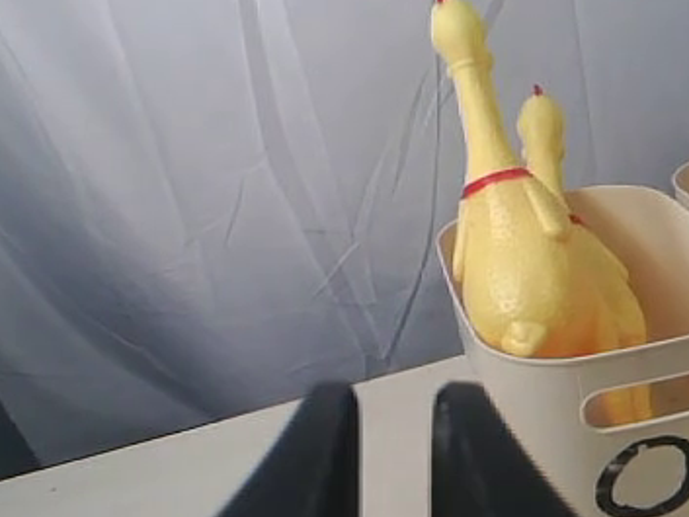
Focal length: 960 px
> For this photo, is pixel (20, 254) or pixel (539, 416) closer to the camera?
pixel (539, 416)
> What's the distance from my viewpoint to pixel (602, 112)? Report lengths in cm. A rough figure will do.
92
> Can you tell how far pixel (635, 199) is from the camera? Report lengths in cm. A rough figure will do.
73
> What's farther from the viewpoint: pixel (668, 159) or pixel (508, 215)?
pixel (668, 159)
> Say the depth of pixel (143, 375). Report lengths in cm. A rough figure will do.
109
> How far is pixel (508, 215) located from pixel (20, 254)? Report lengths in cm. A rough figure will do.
59
